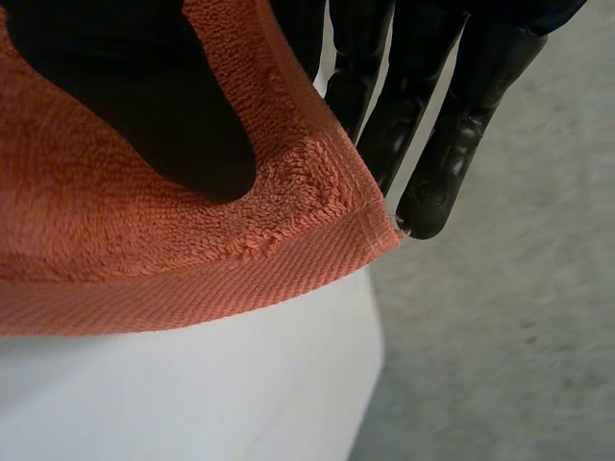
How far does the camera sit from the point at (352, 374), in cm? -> 47.2
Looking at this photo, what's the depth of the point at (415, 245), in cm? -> 55.9
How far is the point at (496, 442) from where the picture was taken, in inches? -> 22.4
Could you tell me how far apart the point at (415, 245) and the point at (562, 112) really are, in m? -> 0.247
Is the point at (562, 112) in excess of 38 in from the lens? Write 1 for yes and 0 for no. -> 0
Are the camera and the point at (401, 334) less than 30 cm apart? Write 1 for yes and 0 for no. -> 0
